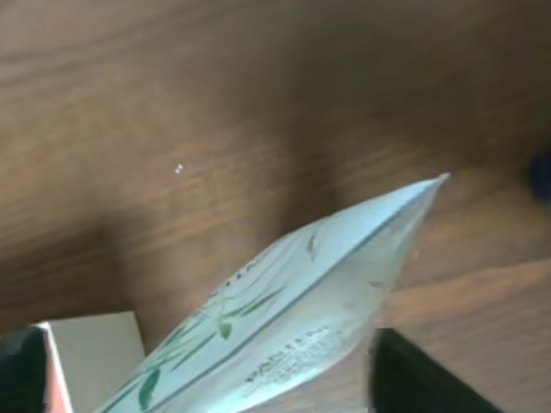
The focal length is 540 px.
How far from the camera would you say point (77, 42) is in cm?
32.0

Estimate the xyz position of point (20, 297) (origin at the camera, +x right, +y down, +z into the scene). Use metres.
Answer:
(-0.148, 0.053, 0.300)

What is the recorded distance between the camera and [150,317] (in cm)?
29.0

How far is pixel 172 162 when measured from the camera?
0.301 metres

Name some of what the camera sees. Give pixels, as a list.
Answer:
- tube [292, 315]

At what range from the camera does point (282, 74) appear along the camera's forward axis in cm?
30.1

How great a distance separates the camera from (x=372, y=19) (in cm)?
30.0

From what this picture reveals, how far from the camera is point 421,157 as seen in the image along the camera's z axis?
0.286 m

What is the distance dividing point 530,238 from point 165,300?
0.183 m

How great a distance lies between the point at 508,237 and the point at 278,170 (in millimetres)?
115

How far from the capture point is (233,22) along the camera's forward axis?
30.9cm

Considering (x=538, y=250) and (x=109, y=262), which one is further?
(x=109, y=262)

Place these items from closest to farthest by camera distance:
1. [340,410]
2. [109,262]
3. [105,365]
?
[105,365] < [340,410] < [109,262]

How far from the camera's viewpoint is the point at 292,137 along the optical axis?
0.296 metres

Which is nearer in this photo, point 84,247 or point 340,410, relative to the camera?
point 340,410

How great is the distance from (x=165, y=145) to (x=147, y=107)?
2.7cm

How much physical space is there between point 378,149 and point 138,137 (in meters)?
0.134

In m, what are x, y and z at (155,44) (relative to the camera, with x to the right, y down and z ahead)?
(-0.072, -0.098, 0.313)
